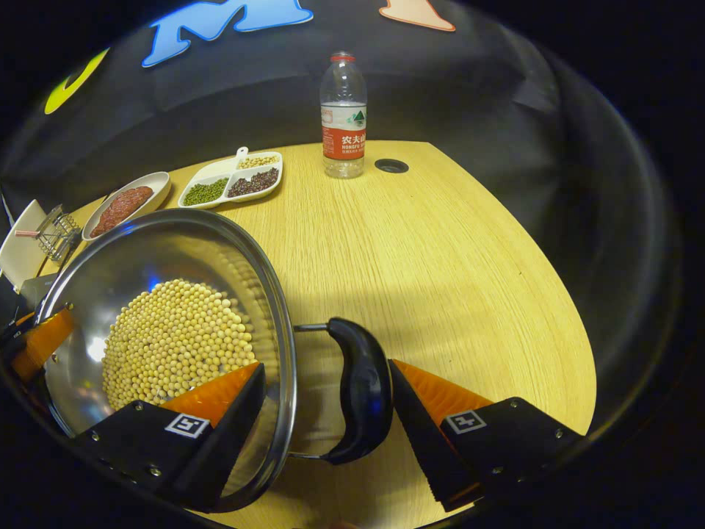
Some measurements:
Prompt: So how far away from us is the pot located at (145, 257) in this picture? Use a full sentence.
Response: The pot located at (145, 257) appears at a camera distance of 16.1 cm.

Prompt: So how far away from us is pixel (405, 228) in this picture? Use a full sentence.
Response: Pixel (405, 228) appears at a camera distance of 24.9 cm.

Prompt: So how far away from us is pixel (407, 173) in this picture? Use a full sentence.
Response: Pixel (407, 173) appears at a camera distance of 33.6 cm.

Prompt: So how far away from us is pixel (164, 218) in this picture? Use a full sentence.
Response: Pixel (164, 218) appears at a camera distance of 14.5 cm.

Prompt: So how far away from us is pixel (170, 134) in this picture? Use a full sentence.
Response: Pixel (170, 134) appears at a camera distance of 30.5 cm.

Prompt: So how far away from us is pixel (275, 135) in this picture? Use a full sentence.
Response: Pixel (275, 135) appears at a camera distance of 38.8 cm.

